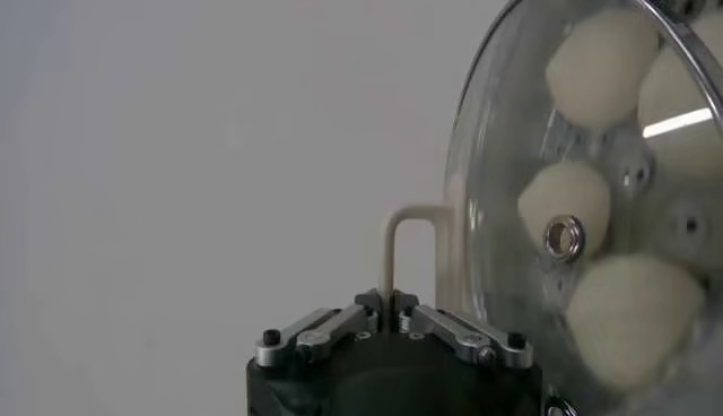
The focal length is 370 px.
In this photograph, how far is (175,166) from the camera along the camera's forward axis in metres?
0.573

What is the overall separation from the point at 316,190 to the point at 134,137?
0.296 metres

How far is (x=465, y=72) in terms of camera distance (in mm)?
624

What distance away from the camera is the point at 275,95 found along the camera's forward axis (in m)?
0.598

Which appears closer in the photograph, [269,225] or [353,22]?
[269,225]

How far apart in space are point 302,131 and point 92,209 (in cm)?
34.0

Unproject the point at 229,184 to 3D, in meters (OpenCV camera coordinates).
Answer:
(-0.207, -0.038, 0.574)

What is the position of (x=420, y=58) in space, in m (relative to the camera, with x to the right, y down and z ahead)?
(0.097, -0.254, 0.623)

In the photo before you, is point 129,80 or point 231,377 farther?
point 129,80

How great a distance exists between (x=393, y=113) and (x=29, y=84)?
57.5cm

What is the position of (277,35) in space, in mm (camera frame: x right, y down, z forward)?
(-143, -288, 613)

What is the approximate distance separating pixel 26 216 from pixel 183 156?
248 mm

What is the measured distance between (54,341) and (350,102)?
0.569 m

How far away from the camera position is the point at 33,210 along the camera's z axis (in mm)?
557

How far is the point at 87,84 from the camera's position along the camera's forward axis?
1.910 ft

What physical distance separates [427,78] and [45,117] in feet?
1.996

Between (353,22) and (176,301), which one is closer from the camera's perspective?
(176,301)

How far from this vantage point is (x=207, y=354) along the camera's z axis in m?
0.540

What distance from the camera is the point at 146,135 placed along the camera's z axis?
0.577m

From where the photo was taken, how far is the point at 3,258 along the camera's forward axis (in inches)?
21.63

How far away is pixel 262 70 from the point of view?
0.603 meters
